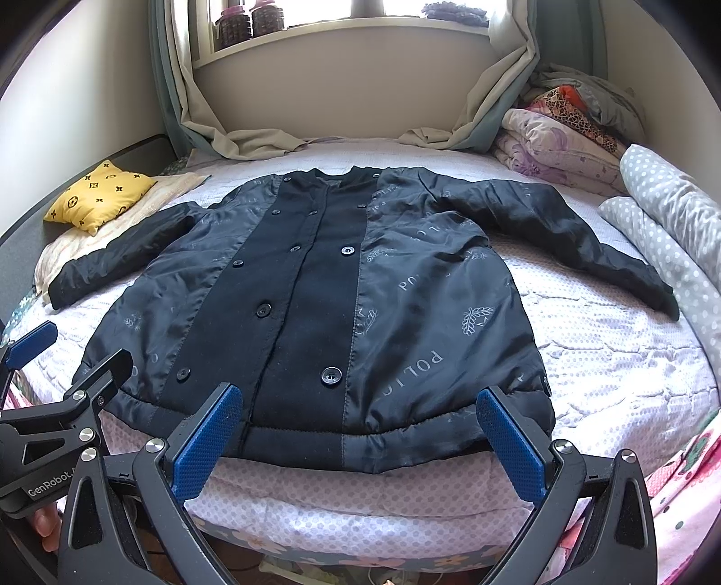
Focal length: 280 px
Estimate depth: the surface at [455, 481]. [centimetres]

About 15 centimetres.

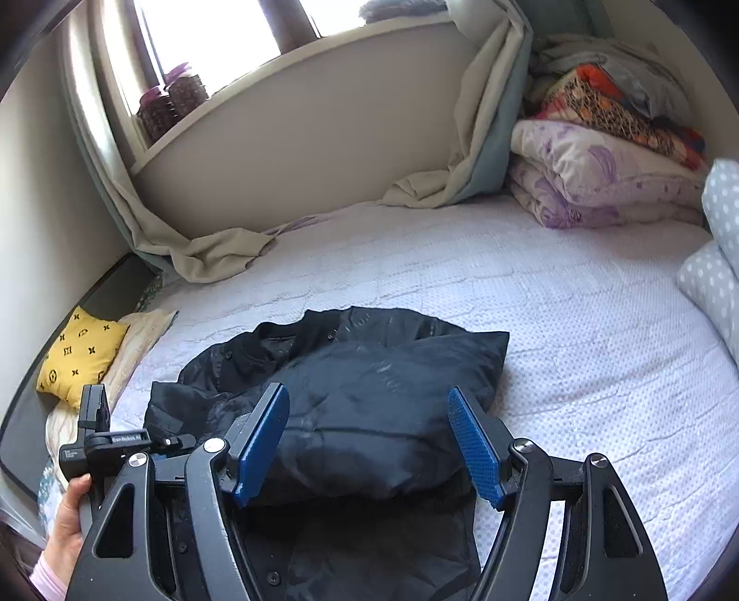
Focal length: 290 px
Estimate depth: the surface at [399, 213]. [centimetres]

About 69 centimetres.

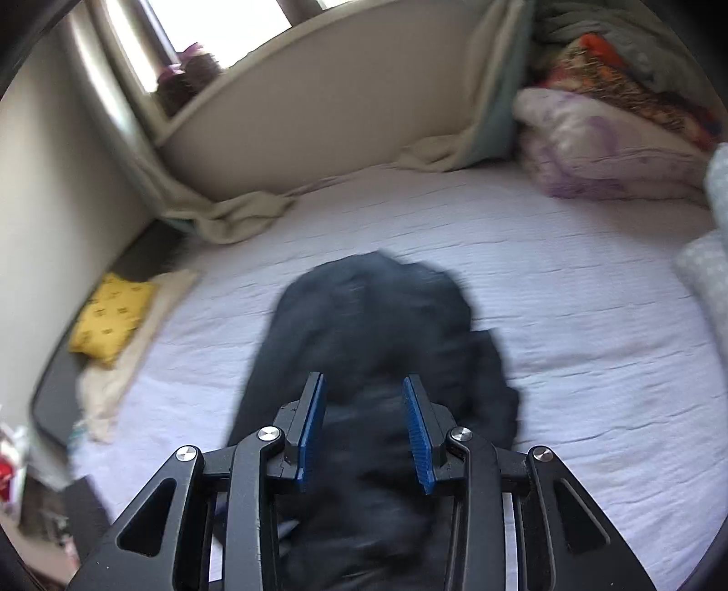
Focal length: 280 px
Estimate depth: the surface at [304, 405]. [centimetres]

About 9 centimetres.

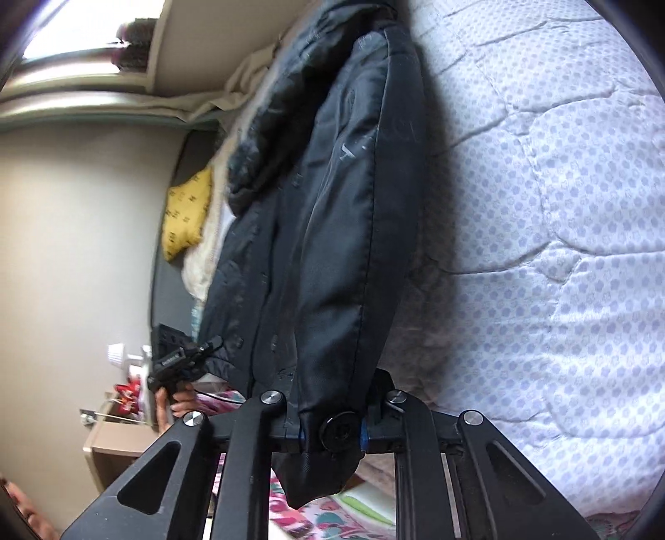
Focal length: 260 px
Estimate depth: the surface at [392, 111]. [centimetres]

About 9 centimetres.

